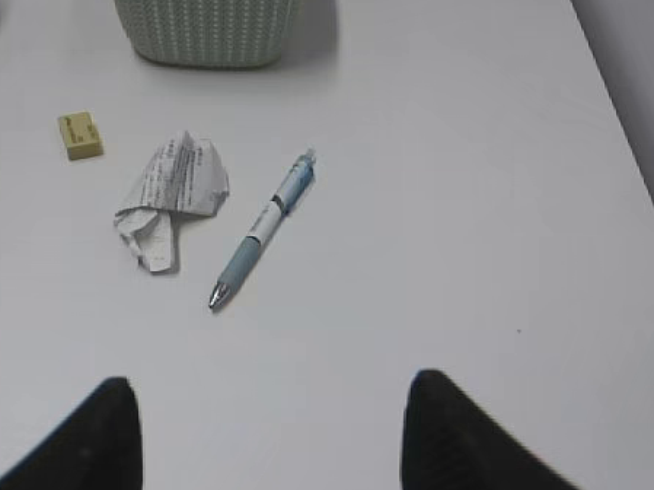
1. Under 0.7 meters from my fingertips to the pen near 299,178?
Yes.
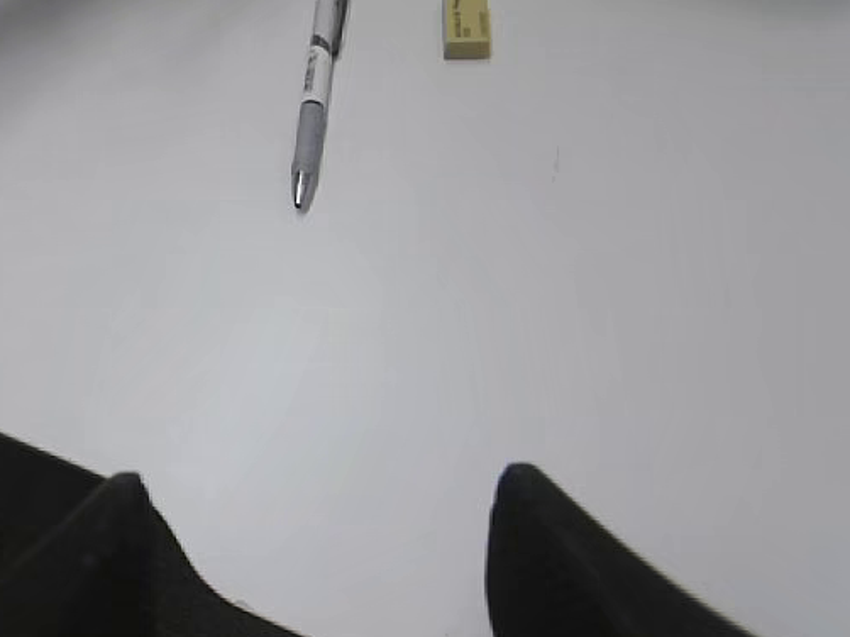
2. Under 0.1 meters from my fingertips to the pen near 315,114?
No.
